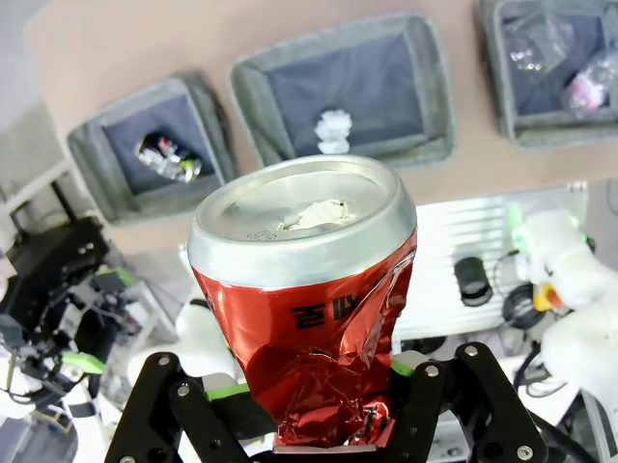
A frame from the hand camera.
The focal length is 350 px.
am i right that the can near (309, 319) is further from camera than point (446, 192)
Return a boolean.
False
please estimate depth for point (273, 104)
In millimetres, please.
523 millimetres
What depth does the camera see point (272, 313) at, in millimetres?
81 millimetres
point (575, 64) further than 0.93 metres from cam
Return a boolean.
False
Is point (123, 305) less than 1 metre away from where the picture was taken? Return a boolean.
False
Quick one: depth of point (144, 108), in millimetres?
554 millimetres
